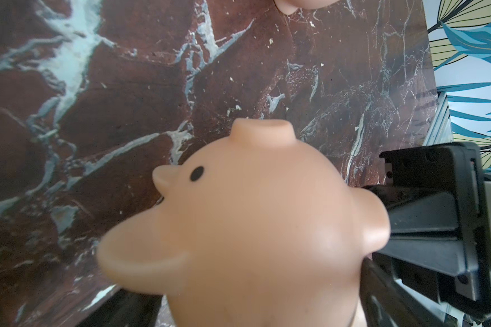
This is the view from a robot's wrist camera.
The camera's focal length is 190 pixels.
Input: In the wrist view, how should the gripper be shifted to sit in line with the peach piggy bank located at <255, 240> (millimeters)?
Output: left: 1 and up: 35
